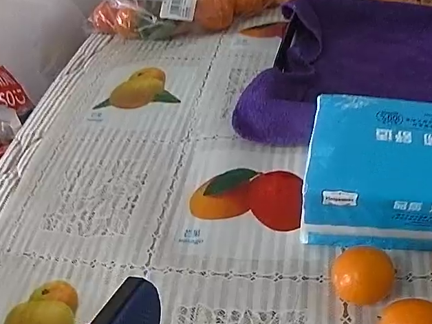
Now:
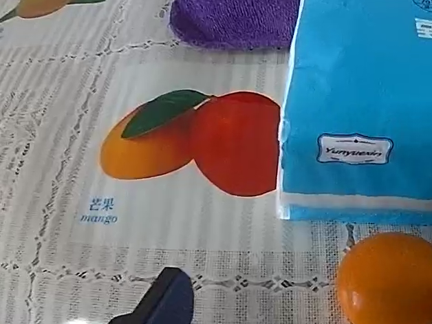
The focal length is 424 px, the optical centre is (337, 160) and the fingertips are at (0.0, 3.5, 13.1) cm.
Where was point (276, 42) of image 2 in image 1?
[301, 139]
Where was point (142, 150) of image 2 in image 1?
[218, 203]
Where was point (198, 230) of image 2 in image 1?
[253, 248]
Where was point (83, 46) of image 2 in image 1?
[169, 134]
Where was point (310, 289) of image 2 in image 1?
[318, 281]
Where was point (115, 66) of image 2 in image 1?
[194, 150]
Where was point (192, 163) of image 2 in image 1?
[249, 211]
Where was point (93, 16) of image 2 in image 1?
[173, 112]
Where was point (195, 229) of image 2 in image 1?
[251, 247]
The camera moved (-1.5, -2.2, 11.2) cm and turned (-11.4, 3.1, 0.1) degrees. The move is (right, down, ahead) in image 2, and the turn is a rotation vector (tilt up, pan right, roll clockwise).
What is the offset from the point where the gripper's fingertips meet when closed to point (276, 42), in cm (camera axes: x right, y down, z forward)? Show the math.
Same point in image 1: (301, 139)
Lens distortion: too large to triangulate
Estimated depth ~ 19.0 cm
Right of the camera ~ -2.9 cm
Down from the camera ~ -5.5 cm
Offset = (right, down, depth) - fingertips = (-2.9, -5.5, 19.0) - (0.0, 3.5, 13.1) = (-2.9, -9.0, 5.9) cm
Between the fingers? no
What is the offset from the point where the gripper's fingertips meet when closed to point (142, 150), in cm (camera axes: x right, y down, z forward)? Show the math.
Same point in image 1: (218, 203)
Lens distortion: too large to triangulate
Estimated depth ~ 16.2 cm
Right of the camera ~ -8.1 cm
Down from the camera ~ -0.4 cm
Offset = (right, down, depth) - fingertips = (-8.1, -0.4, 16.2) - (0.0, 3.5, 13.1) = (-8.1, -3.9, 3.1) cm
Between the fingers? no
